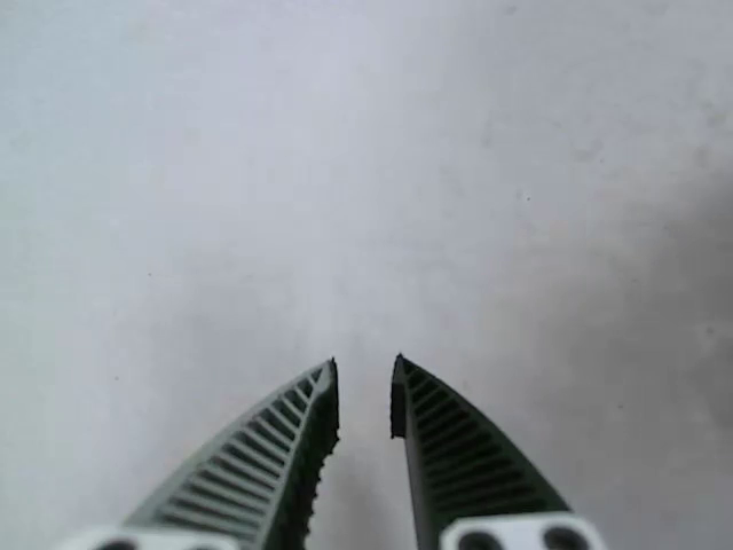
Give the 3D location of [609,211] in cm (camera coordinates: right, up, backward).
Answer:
(9.3, 2.1, -19.1)

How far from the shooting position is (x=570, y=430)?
17.3cm

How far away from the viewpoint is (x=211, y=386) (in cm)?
20.9

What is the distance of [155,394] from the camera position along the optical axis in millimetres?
214

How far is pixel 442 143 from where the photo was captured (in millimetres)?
215

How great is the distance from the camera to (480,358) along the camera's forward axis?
0.187 metres

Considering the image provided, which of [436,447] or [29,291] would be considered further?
[29,291]

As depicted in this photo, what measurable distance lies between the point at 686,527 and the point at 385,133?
0.574 feet

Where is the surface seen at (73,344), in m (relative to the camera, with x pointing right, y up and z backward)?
(-0.123, -0.033, -0.231)

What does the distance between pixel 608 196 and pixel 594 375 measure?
0.216ft

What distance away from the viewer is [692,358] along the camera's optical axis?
0.171 meters

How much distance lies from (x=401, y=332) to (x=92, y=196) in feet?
0.541

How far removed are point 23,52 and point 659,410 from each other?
0.354 m

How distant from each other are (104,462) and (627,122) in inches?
9.62

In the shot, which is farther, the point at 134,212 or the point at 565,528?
the point at 134,212

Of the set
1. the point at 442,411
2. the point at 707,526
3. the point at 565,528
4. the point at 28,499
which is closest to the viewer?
the point at 565,528

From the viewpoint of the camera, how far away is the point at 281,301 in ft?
0.698

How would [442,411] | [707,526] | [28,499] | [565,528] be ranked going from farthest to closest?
[28,499] → [707,526] → [442,411] → [565,528]

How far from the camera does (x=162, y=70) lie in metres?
0.263

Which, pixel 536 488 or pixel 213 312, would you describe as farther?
pixel 213 312

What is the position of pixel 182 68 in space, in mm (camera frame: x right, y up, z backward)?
(-85, 100, -260)

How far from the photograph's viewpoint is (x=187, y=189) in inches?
9.43

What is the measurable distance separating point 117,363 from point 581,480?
0.604 ft
